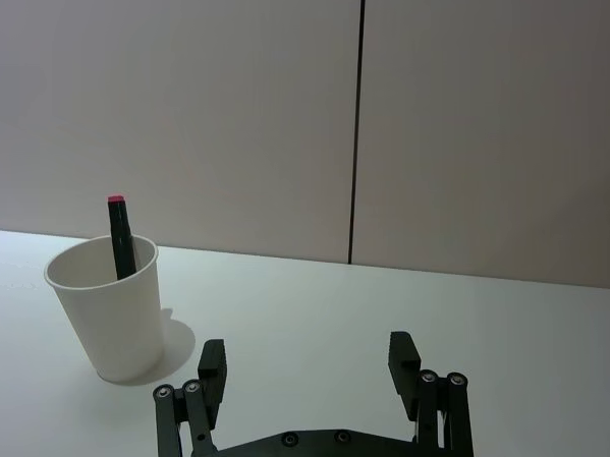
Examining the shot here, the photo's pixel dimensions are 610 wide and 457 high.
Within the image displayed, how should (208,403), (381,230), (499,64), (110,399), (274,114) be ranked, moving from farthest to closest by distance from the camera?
(381,230)
(274,114)
(499,64)
(110,399)
(208,403)

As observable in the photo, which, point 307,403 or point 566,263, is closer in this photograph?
point 307,403

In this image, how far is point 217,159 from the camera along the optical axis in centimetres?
51.5

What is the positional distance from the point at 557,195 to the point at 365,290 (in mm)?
246

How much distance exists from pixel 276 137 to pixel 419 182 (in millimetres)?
180

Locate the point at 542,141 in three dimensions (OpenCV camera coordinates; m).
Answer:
(0.256, -0.094, 0.435)

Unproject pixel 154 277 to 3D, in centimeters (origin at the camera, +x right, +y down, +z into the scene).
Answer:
(-12.9, 4.2, 34.1)

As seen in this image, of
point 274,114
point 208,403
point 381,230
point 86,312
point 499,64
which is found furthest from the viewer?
point 381,230

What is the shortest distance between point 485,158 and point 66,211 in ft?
1.905

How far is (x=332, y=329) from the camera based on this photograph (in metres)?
0.439

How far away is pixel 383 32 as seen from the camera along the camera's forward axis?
0.416 meters

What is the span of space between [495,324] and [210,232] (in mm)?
381

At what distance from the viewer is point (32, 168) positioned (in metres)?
0.567

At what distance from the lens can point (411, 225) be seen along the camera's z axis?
20.07 inches

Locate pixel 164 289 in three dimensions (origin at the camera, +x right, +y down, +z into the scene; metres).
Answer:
(-0.175, 0.076, 0.497)

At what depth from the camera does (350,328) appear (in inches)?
17.36

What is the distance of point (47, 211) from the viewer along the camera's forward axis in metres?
0.599

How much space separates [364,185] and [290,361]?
0.748 ft

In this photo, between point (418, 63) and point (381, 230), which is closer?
point (418, 63)

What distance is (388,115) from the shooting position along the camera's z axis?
1.489ft

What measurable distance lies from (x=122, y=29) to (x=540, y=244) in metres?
0.559

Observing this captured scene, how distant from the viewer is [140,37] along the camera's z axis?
1.510ft

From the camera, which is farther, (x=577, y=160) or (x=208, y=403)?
(x=577, y=160)
